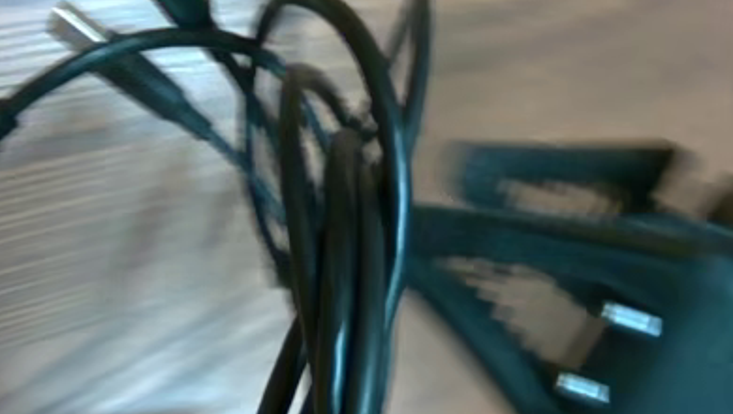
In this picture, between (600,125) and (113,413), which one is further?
(600,125)

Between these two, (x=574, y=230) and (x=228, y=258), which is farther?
(x=228, y=258)

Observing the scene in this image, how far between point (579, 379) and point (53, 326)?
0.244 metres

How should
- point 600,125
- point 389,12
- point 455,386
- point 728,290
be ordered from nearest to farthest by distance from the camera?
1. point 728,290
2. point 389,12
3. point 455,386
4. point 600,125

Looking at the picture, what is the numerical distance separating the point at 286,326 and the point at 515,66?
0.675 feet

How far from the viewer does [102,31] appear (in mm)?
267

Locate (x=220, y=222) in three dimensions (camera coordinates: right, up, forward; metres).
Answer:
(-0.075, -0.008, 0.311)

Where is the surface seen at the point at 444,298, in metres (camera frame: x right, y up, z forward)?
(0.020, -0.024, 0.157)

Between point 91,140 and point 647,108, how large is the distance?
35.1 centimetres

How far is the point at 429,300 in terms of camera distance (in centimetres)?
16.0

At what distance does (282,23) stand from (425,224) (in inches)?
7.67

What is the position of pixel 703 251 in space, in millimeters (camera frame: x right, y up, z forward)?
(69, -9, 126)

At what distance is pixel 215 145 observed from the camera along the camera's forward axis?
0.300 m

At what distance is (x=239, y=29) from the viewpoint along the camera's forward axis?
30.7 cm

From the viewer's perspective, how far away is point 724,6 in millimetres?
445

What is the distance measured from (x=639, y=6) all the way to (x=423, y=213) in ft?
1.089

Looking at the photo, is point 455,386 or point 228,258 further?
point 455,386

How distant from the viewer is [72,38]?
0.901ft

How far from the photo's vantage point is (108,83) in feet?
0.927

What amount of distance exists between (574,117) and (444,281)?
278 millimetres

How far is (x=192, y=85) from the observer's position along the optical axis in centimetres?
29.9

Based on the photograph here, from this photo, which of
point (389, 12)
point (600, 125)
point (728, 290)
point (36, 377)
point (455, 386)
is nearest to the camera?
point (728, 290)

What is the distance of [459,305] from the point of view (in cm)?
15.6
